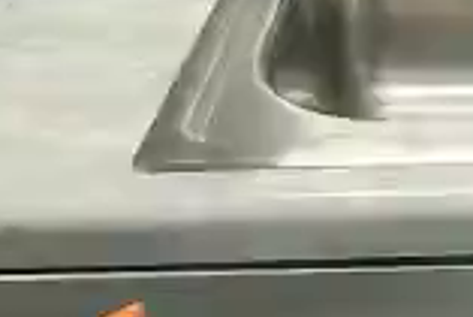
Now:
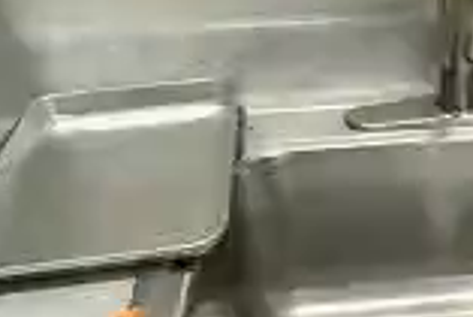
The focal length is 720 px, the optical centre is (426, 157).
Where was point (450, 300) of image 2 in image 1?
out of view
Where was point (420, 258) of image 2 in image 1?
out of view
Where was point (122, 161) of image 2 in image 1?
out of view
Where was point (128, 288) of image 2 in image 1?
out of view
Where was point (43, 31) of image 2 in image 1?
out of view
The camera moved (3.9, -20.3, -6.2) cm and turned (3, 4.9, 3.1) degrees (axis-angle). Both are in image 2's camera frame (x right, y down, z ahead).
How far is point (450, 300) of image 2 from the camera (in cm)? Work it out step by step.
Same point in image 1: out of view, so can't triangulate
Estimated depth ≈ 84.9 cm
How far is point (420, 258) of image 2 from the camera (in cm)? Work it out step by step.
Same point in image 1: out of view, so can't triangulate
Estimated depth ≈ 84.7 cm
